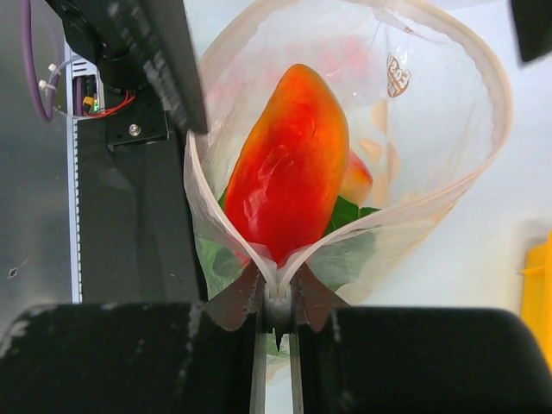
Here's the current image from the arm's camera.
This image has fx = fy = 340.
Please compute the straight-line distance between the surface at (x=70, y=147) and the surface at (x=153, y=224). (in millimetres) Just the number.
143
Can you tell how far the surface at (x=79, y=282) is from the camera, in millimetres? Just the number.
355
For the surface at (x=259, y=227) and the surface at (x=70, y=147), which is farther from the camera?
surface at (x=70, y=147)
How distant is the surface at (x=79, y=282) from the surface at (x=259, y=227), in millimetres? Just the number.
288
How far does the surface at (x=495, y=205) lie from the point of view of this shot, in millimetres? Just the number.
413
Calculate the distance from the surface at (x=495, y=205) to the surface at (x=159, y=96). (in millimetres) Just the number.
427
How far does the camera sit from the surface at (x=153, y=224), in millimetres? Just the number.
381
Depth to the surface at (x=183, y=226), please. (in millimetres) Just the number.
383
